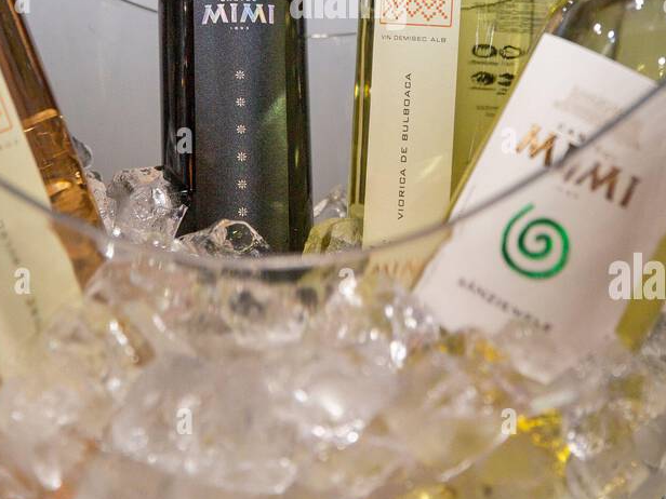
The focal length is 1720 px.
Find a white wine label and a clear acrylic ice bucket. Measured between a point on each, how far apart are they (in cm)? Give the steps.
White wine label: at (567, 204), depth ≈ 55.2 cm
Clear acrylic ice bucket: at (257, 326), depth ≈ 55.3 cm
Difference in the image plane ≈ 10.7 cm
Depth difference = 55.3 - 55.2 = 0.1 cm
Distance = √(difference in the image plane² + depth difference²) = √(10.7² + 0.1²) = 10.7 cm
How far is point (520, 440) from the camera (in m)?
0.568
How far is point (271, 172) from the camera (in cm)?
73.7
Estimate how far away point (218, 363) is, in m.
0.557
